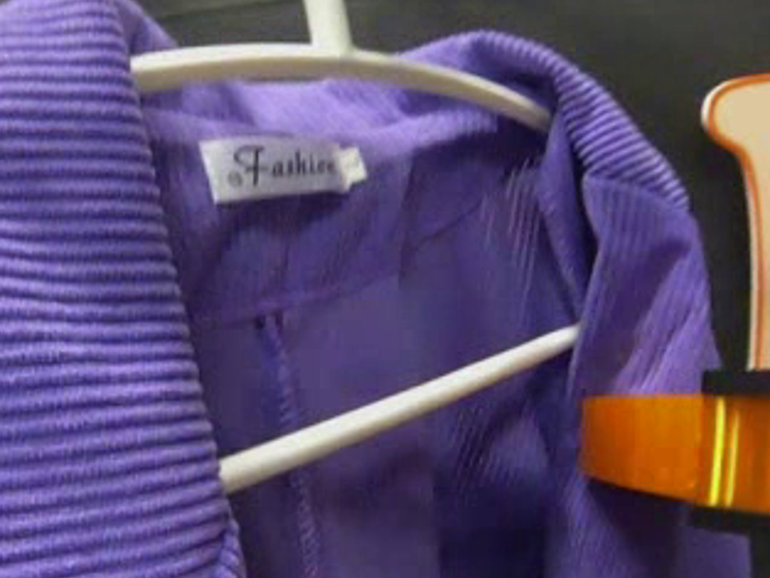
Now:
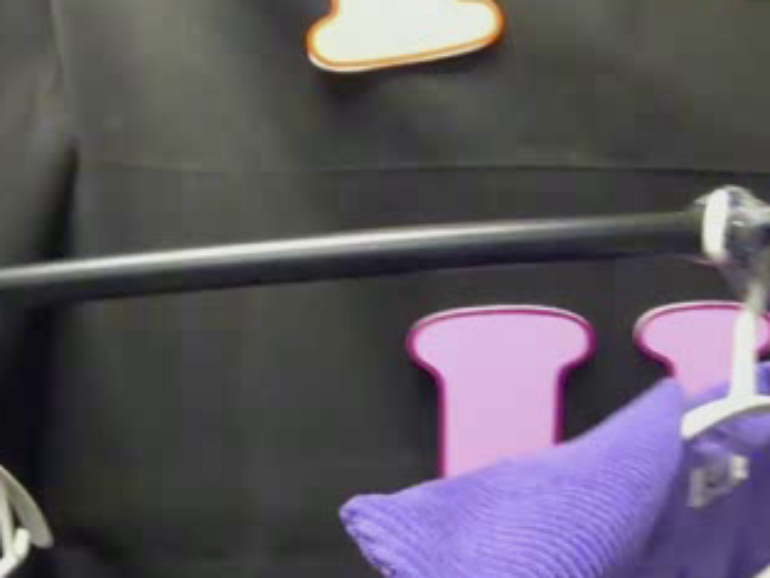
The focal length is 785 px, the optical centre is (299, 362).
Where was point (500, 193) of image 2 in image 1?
[235, 37]
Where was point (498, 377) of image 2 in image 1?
hidden
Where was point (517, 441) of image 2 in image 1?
hidden
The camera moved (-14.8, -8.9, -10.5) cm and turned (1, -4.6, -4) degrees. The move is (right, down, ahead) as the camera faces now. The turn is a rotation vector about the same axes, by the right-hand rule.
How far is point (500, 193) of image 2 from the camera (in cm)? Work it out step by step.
Match in image 1: (235, 37)
Lens distortion: too large to triangulate
Estimated depth ~ 60.3 cm
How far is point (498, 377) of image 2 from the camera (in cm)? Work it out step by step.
Match in image 1: hidden, so can't triangulate
Estimated depth ~ 61.7 cm
